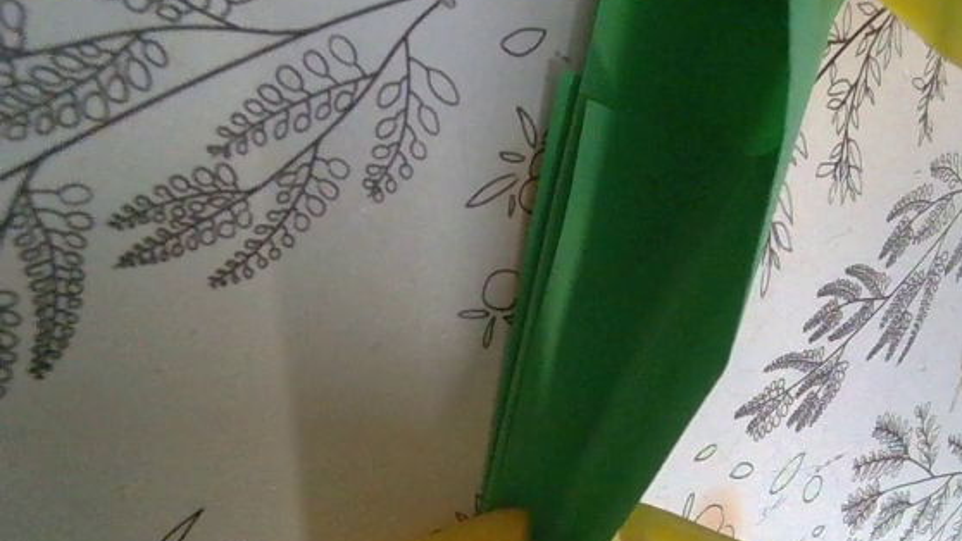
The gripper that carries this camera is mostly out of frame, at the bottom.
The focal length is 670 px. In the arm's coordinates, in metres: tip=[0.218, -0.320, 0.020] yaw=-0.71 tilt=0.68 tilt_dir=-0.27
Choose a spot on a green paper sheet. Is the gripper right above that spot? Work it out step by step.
Green paper sheet: pixel (673, 135)
Spot straight below the gripper: (570, 537)
Gap right in the picture ~ 0.013 m
Gap up in the picture ~ 0.054 m
Picture right, in the arm's axes = (cos(yaw), sin(yaw)) = (cos(-0.71), sin(-0.71)) = (0.758, -0.652)
Picture up, in the arm's axes = (-sin(yaw), cos(yaw)) = (0.652, 0.758)
Move = gap right * picture right + gap up * picture up = 0.013 * (0.758, -0.652) + 0.054 * (0.652, 0.758) = (0.045, 0.032) m
New position = tip + move = (0.218, -0.320) + (0.045, 0.032) = (0.263, -0.288) m
Distance to move = sqrt(0.045**2 + 0.032**2) = 0.055 m
Lined up (within 0.02 m)? 0.055 >= 0.02, so no
